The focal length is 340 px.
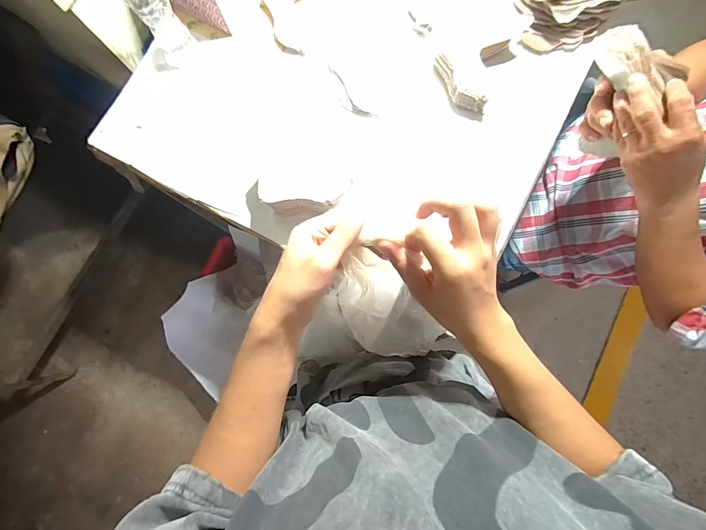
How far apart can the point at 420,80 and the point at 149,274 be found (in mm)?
1364

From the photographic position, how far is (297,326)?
1.054 feet

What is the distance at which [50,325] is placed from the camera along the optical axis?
126.2 cm

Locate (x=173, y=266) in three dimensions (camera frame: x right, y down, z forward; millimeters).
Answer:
(-781, 7, 1464)

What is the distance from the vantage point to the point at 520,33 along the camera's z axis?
0.594m

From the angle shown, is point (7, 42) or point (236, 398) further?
point (7, 42)

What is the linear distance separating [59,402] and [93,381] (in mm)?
135

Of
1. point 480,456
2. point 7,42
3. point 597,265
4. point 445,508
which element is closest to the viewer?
point 445,508

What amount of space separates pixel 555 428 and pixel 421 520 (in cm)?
18.4

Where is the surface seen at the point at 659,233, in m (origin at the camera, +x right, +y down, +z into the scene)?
(0.425, -0.043, 0.466)

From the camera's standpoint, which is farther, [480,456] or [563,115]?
[563,115]

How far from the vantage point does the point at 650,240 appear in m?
0.483

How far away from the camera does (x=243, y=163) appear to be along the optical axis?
1.982ft

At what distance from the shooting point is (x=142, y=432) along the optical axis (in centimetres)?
148.2

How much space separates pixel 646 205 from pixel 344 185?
0.423 metres

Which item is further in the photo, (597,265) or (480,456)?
(597,265)

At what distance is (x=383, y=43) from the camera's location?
59.9 cm

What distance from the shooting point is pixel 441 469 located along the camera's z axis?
10.67 inches

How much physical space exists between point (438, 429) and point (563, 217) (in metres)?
0.602

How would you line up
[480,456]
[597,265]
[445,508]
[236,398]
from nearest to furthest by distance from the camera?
1. [445,508]
2. [480,456]
3. [236,398]
4. [597,265]

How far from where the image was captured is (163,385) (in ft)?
4.843

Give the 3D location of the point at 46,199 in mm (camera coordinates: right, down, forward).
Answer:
(-1284, -276, 1409)

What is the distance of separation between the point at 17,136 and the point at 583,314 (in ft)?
6.204
